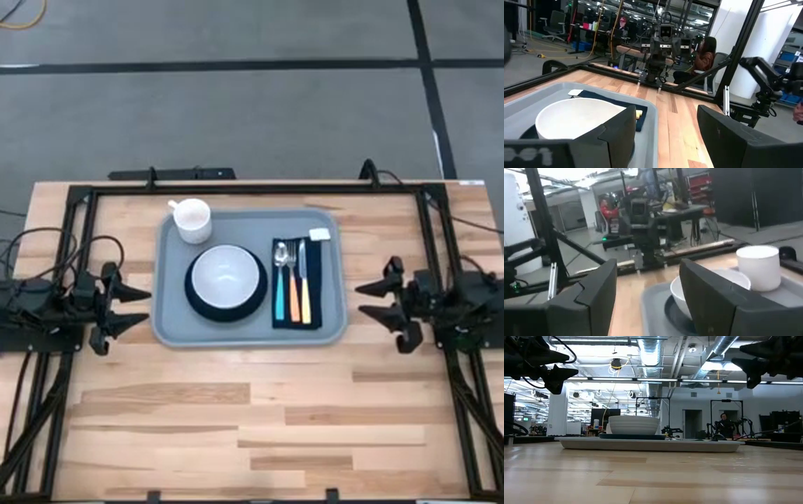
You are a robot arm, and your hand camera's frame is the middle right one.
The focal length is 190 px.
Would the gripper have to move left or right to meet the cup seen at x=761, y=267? Right for the cup seen at x=761, y=267.
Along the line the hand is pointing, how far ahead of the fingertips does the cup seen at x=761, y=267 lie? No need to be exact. Still 11 inches.
